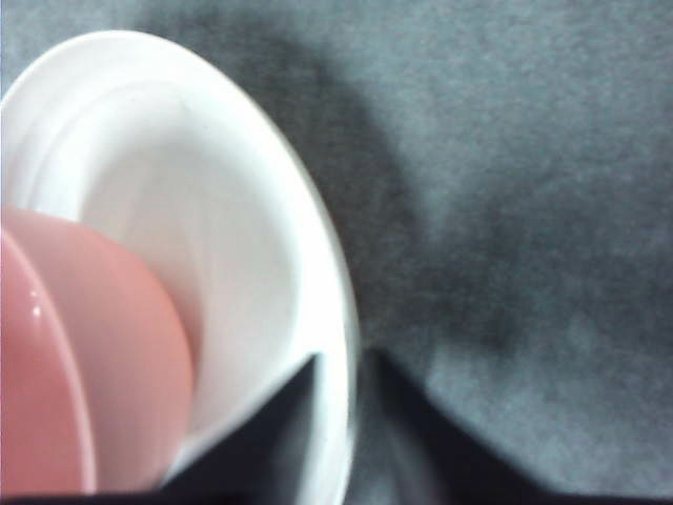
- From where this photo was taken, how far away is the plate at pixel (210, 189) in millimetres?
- 156 mm
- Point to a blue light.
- no blue light in view
